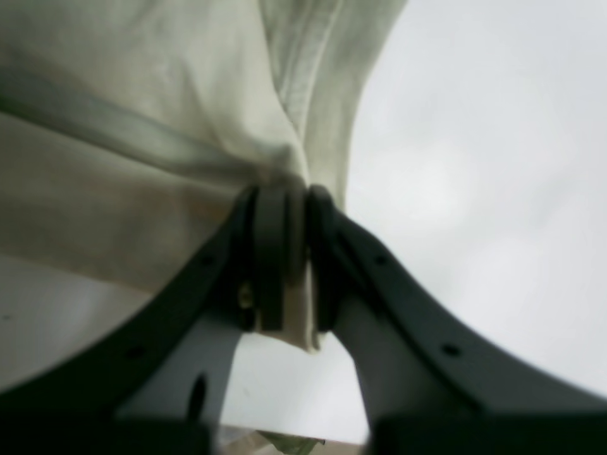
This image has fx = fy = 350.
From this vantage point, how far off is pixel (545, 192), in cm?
Pixel (545, 192) sits about 16.8 cm away.
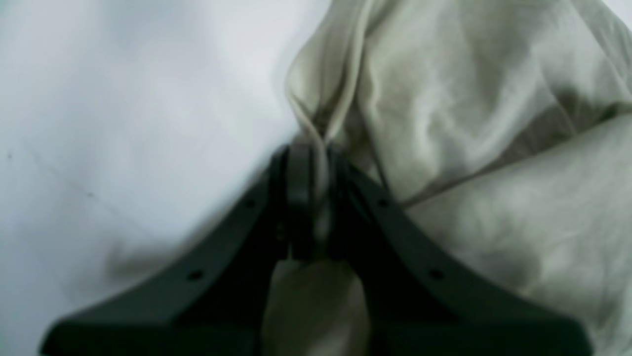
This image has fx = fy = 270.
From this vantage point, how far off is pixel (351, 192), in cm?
Pixel (351, 192) sits about 9.2 cm away.
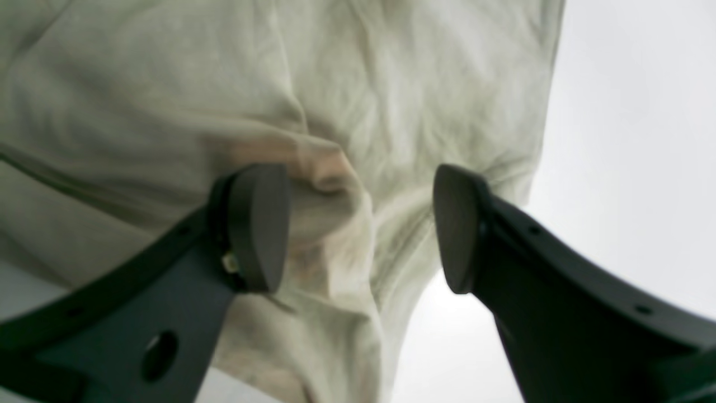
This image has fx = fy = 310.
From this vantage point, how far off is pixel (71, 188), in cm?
Pixel (71, 188) sits about 14.4 cm away.
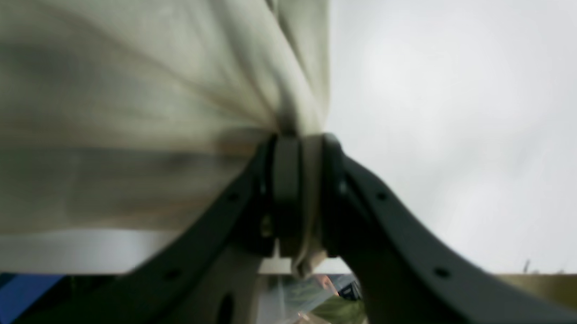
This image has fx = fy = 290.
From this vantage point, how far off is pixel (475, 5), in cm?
Pixel (475, 5) sits about 12.7 cm away.
